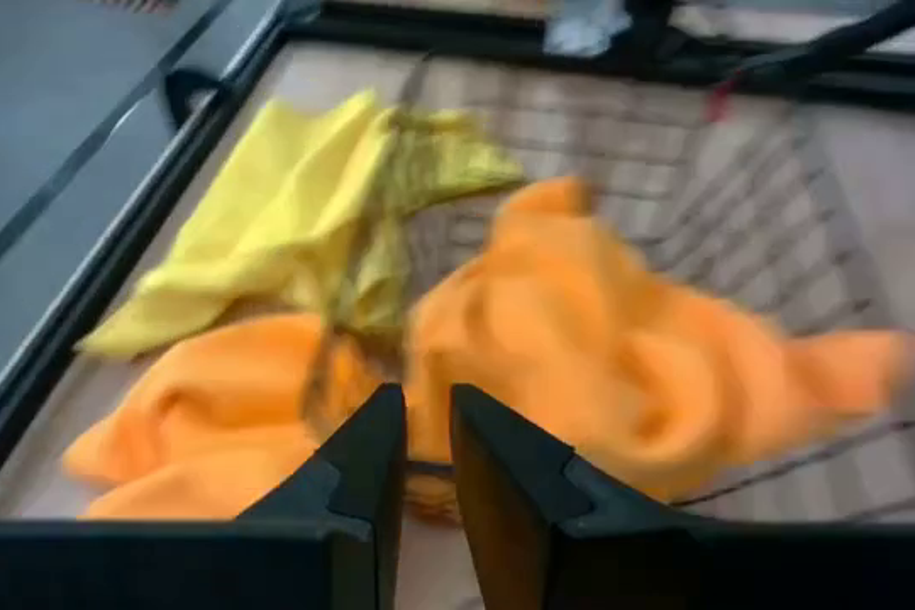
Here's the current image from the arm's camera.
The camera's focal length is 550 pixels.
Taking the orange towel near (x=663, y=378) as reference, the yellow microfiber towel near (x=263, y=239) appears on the left side in the photo.
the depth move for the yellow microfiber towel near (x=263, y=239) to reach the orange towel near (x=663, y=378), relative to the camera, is closer
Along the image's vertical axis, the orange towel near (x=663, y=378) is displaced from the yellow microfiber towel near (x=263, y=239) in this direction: down.
